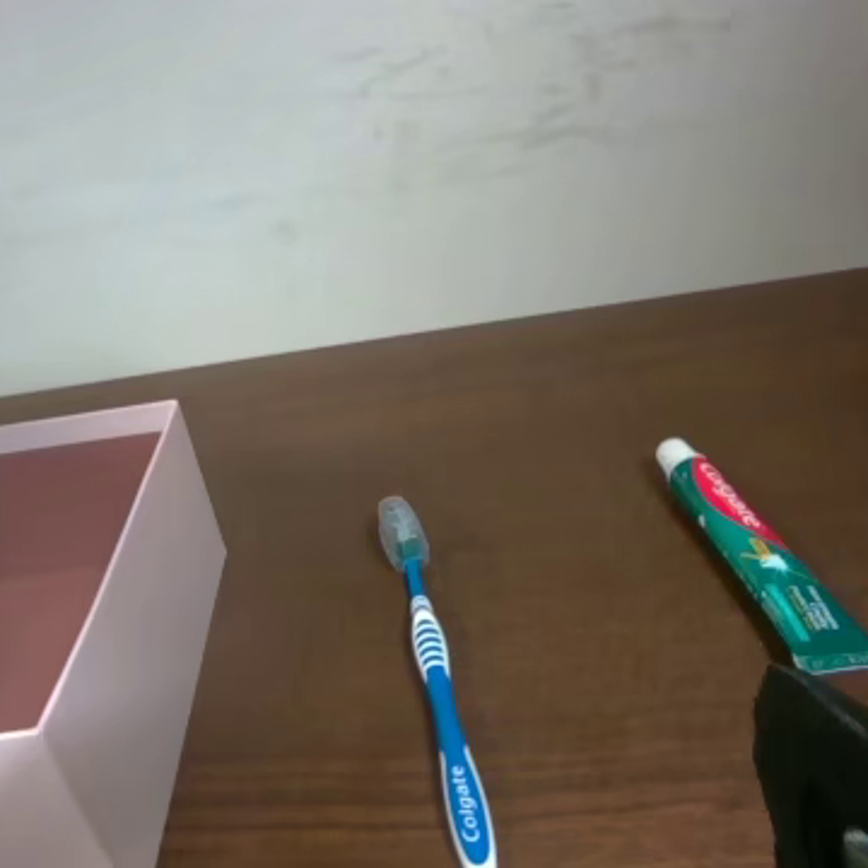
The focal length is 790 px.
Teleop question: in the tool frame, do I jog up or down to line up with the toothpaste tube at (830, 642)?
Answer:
To aim directly at the toothpaste tube at (830, 642), the end effector must shift, in its own frame, down.
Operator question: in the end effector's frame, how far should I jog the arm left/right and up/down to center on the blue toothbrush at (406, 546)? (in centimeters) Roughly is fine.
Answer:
The in-plane displacement from the gripper axis to the blue toothbrush at (406, 546) amounts to 3 cm right and 13 cm down.
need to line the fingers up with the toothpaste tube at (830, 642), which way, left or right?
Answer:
Should be right.
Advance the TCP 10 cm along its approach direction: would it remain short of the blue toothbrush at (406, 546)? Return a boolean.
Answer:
True
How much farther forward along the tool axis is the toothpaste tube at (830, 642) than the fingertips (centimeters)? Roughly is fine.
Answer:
Roughly 15 cm.
